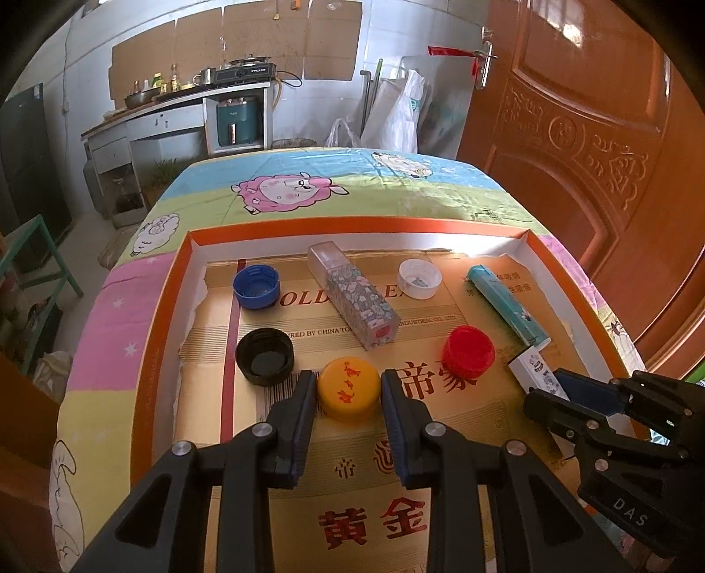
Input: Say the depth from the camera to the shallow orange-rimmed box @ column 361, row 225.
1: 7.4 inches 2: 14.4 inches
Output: 1
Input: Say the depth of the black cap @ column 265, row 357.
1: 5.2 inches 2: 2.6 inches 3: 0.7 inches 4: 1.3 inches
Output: 1
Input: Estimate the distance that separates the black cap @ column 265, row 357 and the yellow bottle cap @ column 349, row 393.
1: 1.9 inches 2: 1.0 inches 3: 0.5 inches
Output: 1
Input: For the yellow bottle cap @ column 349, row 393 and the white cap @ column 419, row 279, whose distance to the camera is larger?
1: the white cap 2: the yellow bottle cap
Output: 1
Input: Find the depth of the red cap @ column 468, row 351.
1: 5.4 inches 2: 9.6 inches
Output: 1
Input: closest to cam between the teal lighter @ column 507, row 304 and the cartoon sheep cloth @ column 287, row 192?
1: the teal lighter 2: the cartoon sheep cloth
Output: 1
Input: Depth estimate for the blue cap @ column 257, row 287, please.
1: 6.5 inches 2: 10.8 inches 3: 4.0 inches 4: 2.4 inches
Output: 1
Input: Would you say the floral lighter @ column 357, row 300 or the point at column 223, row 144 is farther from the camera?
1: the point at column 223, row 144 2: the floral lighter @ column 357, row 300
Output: 1
